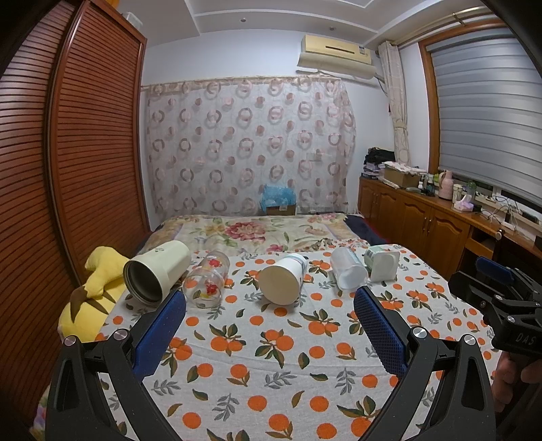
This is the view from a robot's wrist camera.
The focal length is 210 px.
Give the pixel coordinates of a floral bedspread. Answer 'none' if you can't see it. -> <257, 234>
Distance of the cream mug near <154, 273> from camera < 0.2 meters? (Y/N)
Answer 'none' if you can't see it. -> N
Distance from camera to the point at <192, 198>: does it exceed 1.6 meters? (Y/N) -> Y
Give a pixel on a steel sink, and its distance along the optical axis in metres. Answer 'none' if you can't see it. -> none
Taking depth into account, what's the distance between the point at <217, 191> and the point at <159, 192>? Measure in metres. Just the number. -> 0.69
